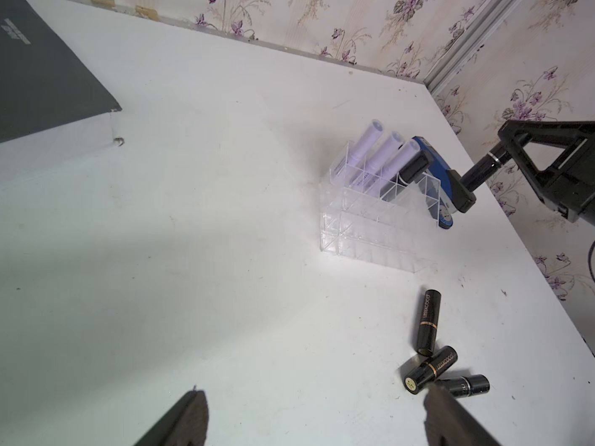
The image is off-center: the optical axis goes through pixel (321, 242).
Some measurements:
Estimate the position of the black lipstick tube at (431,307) with respect to the gripper's fingertips: three numbers x, y, z in metres, camera axes x right, y up, z backward.
(0.138, -0.025, -0.252)
